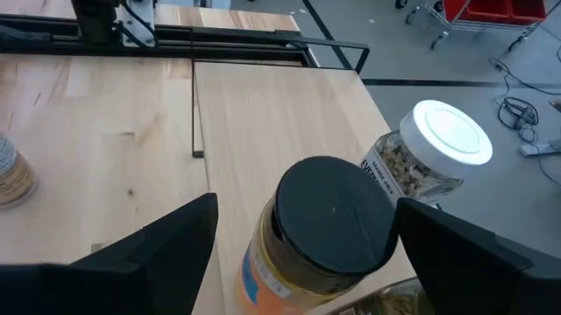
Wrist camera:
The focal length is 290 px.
[INFO] left or right from the jaws to the white-lidded jar near column 434, row 149: right
[INFO] the white-lidded jar near column 434, row 149 along-axis offset from the jaw tips: 3.4 cm
[INFO] lateral correction for the black lid near column 326, row 229: 0.4 cm to the right
